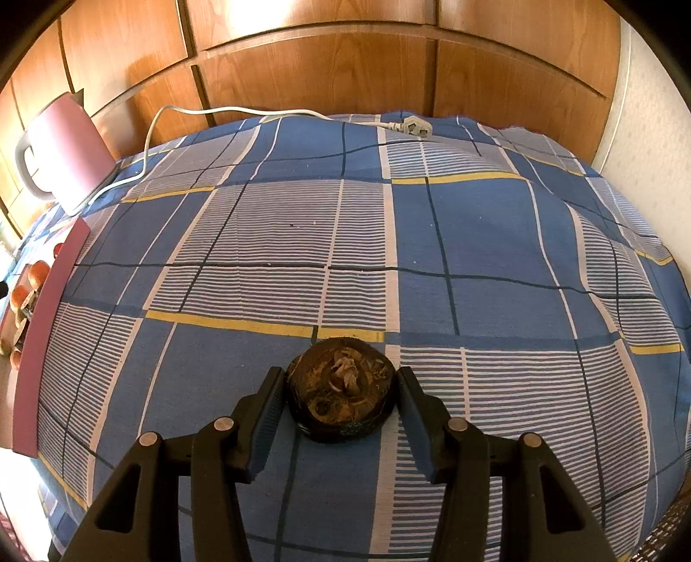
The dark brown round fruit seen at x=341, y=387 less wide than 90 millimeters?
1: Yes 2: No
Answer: 1: Yes
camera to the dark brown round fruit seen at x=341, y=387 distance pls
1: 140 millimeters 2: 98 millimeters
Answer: 2: 98 millimeters
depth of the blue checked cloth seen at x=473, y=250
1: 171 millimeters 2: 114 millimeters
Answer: 1: 171 millimeters
